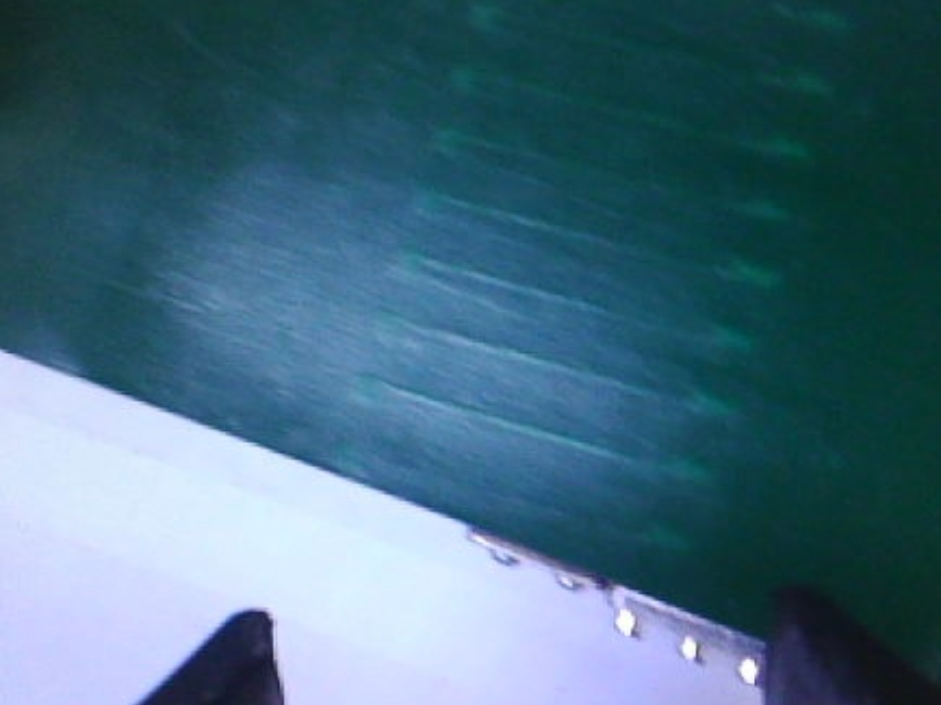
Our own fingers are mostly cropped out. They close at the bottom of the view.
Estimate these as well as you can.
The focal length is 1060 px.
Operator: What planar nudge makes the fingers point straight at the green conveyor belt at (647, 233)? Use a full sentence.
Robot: Depth aside, aligning with the green conveyor belt at (647, 233) needs a move of 2.6 centimeters right and 2.0 centimeters up.
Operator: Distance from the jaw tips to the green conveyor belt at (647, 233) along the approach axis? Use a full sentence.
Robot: Moving straight along its axis, the tool tip reaches the level of the green conveyor belt at (647, 233) after 13.7 centimeters.
